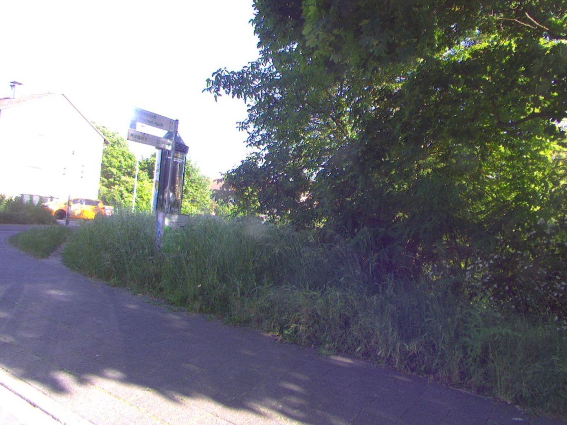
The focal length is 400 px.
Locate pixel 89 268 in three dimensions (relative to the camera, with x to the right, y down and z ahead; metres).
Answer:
(-3.66, 1.02, 7.74)

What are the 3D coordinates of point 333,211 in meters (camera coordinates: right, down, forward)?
(1.05, -0.02, 8.32)

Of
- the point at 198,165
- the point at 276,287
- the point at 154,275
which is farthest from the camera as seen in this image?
the point at 198,165

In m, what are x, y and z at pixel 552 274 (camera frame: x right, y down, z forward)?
(4.76, 1.05, 6.85)

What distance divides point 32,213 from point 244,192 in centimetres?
914

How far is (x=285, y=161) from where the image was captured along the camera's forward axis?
1020cm

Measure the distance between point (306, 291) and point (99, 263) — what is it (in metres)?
4.54

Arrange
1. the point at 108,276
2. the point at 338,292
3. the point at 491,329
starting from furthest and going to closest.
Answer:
the point at 108,276, the point at 338,292, the point at 491,329

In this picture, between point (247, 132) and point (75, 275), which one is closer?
point (75, 275)

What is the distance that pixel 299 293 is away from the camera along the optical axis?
6116 mm

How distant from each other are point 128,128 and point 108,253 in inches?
88.8

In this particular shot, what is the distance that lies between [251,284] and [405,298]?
7.50 feet

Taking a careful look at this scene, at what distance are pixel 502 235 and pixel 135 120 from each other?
22.2 ft

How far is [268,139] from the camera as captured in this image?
1047cm

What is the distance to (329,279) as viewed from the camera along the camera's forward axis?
7.01 m

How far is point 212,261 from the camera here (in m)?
6.57

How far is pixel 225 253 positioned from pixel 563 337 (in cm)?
495

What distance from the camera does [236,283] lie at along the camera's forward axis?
634 cm

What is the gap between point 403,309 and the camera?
5783mm

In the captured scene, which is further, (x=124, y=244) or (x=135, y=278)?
(x=124, y=244)

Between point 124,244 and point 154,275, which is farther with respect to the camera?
point 124,244

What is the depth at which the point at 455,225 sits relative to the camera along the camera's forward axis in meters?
7.08

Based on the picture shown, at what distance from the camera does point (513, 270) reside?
262 inches
